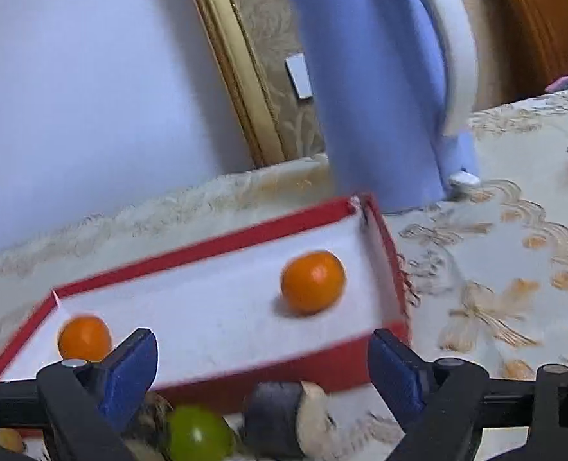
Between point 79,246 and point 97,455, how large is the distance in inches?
26.90

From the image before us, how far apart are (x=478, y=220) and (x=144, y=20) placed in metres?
0.87

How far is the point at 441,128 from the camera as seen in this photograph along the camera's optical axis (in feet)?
1.27

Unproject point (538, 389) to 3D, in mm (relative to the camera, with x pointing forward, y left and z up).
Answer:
(78, -48, -30)

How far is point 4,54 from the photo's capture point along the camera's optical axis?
940 millimetres

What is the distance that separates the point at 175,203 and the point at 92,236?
14.2 cm

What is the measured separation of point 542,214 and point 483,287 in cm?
10.3

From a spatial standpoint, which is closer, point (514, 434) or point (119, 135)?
point (514, 434)

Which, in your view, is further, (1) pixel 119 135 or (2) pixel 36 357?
(1) pixel 119 135

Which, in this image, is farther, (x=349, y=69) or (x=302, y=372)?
(x=349, y=69)

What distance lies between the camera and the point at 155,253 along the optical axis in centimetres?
54.6

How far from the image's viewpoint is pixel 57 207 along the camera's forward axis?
1068mm

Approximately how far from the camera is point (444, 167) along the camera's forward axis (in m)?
0.41

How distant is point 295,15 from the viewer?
42.0cm

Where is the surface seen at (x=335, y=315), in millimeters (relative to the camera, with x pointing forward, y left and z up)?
(314, -34, -56)

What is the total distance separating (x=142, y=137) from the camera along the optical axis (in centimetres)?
103.7

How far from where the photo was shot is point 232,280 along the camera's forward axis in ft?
1.33
